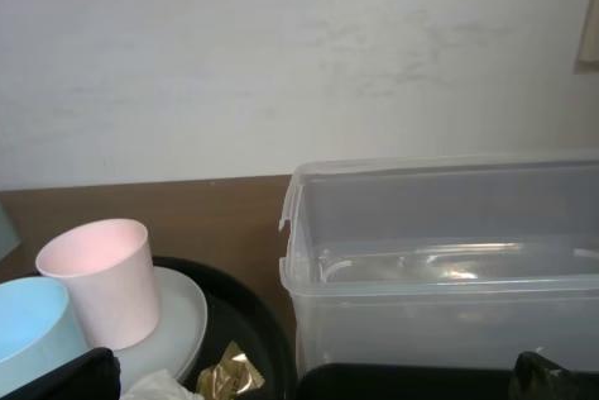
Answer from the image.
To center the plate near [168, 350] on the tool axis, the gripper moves 4 inches left and 6 inches down.
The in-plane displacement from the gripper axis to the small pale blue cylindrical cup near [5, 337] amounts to 8 inches left and 4 inches down.
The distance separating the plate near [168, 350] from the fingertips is 10 inches.
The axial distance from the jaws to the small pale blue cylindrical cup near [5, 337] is 6 inches.
